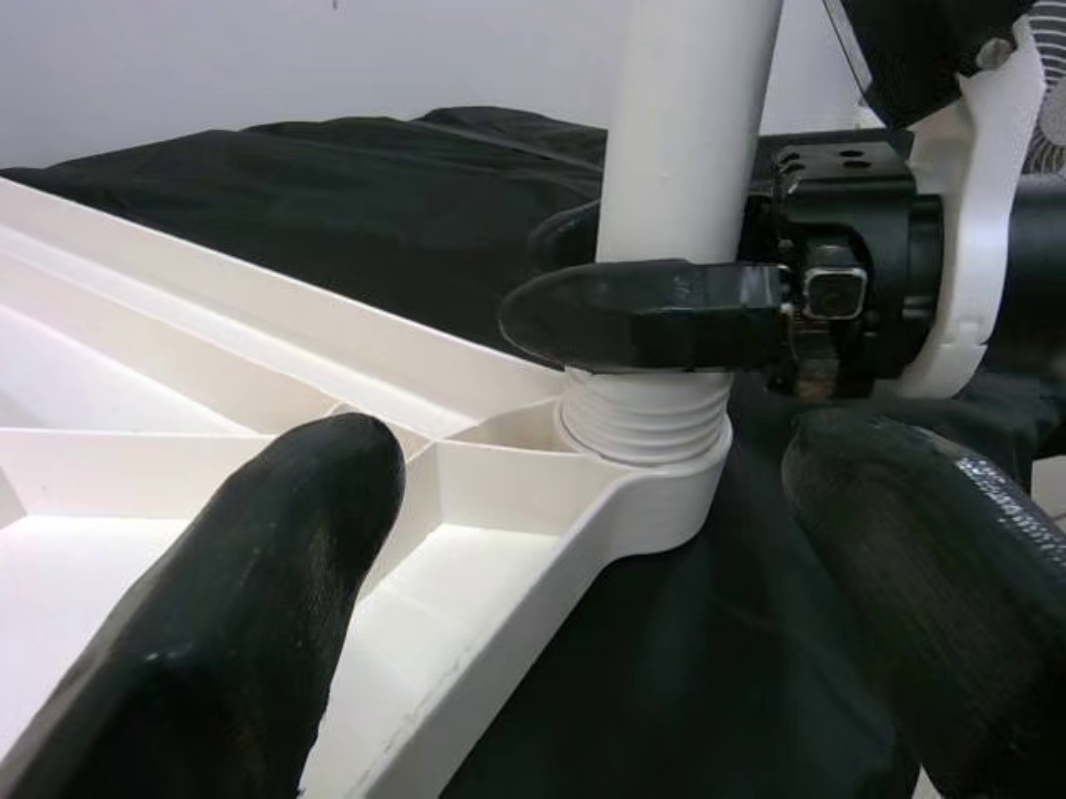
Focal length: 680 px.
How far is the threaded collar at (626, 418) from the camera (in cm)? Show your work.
Actual span ≈ 4.9 cm
Endpoints: (555, 417), (728, 420)
Apparent span = √((728 - 555)² + (420 - 417)²) = 173 px
Depth = focal length · actual span / apparent span = 680 · 4.9 / 173 = 19.3 cm
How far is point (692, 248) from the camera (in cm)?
15.5
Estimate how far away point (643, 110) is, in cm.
14.7
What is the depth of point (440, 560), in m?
0.190
